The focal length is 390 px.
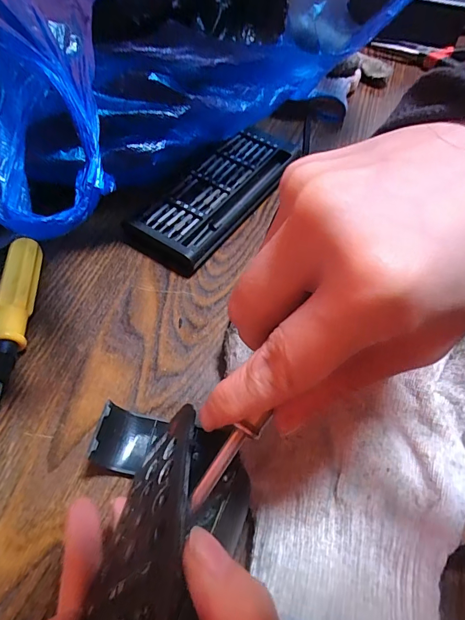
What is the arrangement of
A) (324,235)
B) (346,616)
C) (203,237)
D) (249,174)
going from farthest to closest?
(249,174)
(203,237)
(346,616)
(324,235)

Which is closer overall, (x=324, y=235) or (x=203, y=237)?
(x=324, y=235)

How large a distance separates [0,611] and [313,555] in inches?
5.37

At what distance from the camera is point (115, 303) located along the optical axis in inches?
10.10

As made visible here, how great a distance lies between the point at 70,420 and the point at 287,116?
323 mm

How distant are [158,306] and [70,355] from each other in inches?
2.42

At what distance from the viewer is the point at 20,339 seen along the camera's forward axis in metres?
0.23

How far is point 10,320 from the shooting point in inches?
8.96

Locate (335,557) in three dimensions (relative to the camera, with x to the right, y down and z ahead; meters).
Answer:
(0.045, 0.109, 0.172)

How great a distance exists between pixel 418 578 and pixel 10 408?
21.6 centimetres

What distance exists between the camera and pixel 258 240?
29.2 centimetres

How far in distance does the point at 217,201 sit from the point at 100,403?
0.541 ft

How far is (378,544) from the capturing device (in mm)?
175

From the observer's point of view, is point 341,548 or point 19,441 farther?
point 19,441

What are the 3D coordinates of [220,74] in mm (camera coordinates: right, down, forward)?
(-7, -148, 246)

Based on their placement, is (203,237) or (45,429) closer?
(45,429)

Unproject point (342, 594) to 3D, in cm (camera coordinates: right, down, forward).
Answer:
(4.6, 11.9, 16.4)

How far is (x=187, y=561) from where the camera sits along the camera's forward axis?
10.9 cm

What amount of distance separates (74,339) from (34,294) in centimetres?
3.9

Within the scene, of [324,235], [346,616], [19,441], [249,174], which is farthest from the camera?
[249,174]

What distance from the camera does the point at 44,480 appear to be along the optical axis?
0.646 ft

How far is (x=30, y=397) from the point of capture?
220 mm

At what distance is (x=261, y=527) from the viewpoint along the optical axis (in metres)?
0.18
